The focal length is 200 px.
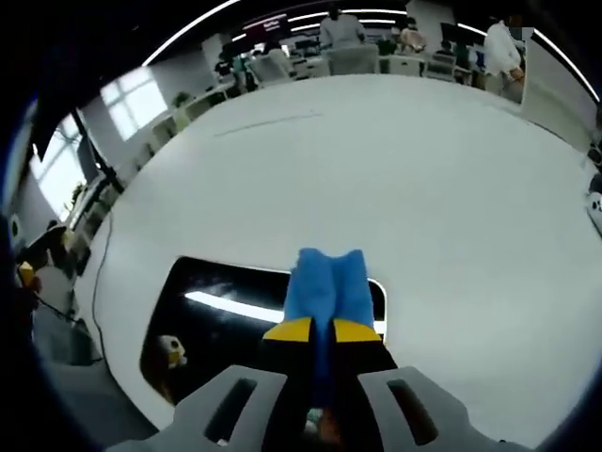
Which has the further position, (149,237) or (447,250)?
(149,237)

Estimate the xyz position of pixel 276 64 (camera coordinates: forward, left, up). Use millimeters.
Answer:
(1400, 349, 1612)

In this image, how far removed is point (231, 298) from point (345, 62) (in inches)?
67.61

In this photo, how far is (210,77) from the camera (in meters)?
3.958

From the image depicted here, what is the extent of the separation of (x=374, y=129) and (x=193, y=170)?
1.217 feet

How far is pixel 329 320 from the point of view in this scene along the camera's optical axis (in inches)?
3.99

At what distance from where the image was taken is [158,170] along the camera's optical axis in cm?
45.8

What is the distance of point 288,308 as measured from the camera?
0.375ft

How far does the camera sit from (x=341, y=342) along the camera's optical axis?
0.081 meters

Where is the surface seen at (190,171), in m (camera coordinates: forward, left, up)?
(0.357, 0.263, 0.127)

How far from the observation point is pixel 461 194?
0.180 metres

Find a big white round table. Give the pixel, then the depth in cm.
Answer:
(396, 179), 21.3 cm

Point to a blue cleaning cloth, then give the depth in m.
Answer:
(324, 282), 0.115 m

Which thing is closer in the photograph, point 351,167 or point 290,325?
point 290,325

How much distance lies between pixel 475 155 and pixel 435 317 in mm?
270

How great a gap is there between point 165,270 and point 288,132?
1.065 ft

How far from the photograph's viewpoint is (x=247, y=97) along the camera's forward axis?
0.825m

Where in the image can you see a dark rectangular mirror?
(221, 325)

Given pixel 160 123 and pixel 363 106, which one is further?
pixel 160 123

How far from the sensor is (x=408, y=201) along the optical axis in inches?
7.45
